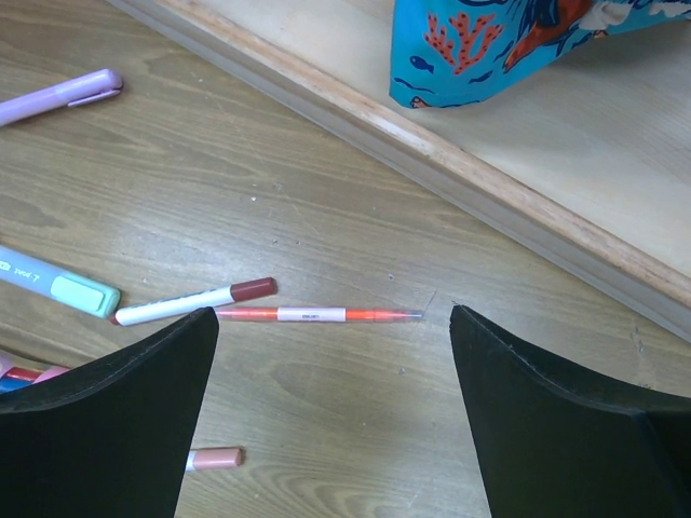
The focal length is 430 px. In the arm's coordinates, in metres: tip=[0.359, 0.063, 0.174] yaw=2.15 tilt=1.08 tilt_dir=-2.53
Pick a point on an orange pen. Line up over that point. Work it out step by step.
Orange pen: pixel (313, 314)
Going straight down, the gripper lands at: (354, 334)
Offset right in the image ~ -0.028 m
Offset up in the image ~ 0.014 m
Image right, in the arm's axes = (cos(yaw), sin(yaw)) = (cos(2.15), sin(2.15)) = (-0.547, 0.837)
Image up, in the arm's axes = (-sin(yaw), cos(yaw)) = (-0.837, -0.547)
Move = offset right * image right + offset up * image up = -0.028 * (-0.547, 0.837) + 0.014 * (-0.837, -0.547) = (0.004, -0.031) m
New position = tip + move = (0.359, 0.063) + (0.004, -0.031) = (0.363, 0.032) m
Length of the move = sqrt(0.004**2 + (-0.031)**2) = 0.031 m
Lined up to begin with (within 0.02 m)? 0.031 >= 0.02, so no
